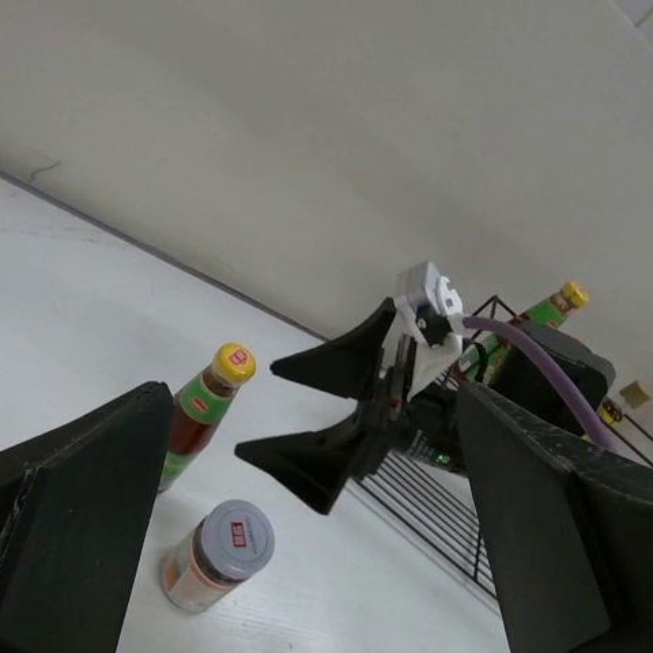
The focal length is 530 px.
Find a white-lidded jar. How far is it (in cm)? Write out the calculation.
Location: (229, 547)
Edges: (173, 600), (264, 514)
Span in pixels = √((264 − 173)² + (600 − 514)²) = 125 px
True span ≈ 10.4 cm
Depth = focal length × true span / span in pixels = 530 × 10.4 / 125 = 44.1 cm
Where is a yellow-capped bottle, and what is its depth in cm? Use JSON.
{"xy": [204, 397], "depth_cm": 42.1}
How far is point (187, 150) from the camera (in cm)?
65.8
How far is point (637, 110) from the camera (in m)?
0.65
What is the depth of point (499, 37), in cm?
58.7
